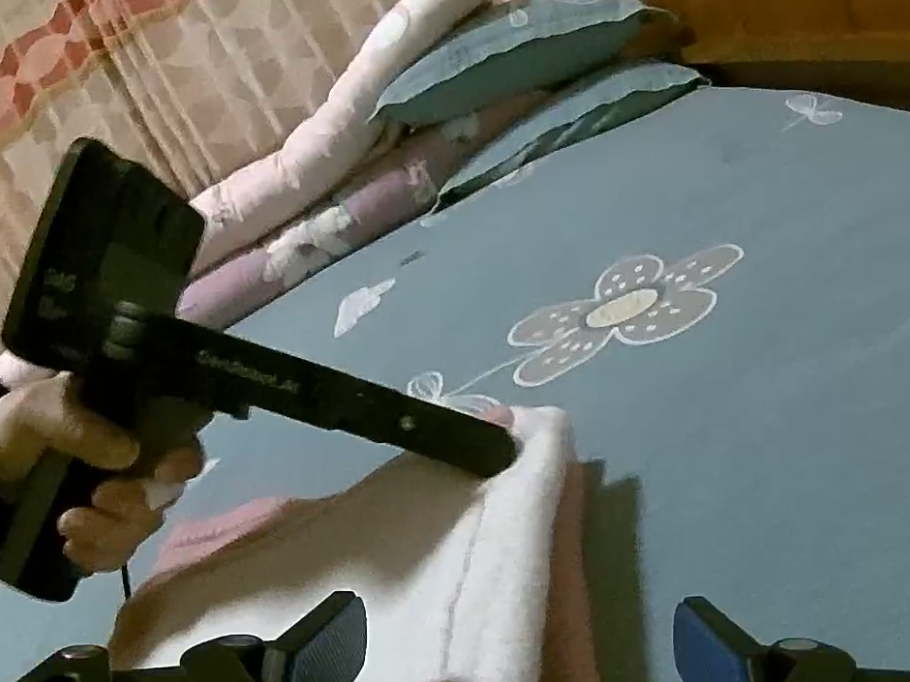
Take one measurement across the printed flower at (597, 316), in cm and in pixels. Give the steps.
Real span ~ 14.1 cm
Edges: (517, 346), (729, 268)
Apparent span = sqrt((729 - 517)**2 + (346 - 268)**2) = 226 px
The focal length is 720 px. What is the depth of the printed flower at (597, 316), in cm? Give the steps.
Distance from the camera = focal length * real span / apparent span = 720 * 14.1 / 226 = 44.9 cm
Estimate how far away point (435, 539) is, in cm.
19.6
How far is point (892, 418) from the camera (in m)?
0.237
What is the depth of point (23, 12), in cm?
182.1
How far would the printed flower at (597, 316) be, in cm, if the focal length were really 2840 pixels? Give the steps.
Distance from the camera = focal length * real span / apparent span = 2840 * 14.1 / 226 = 177.2 cm
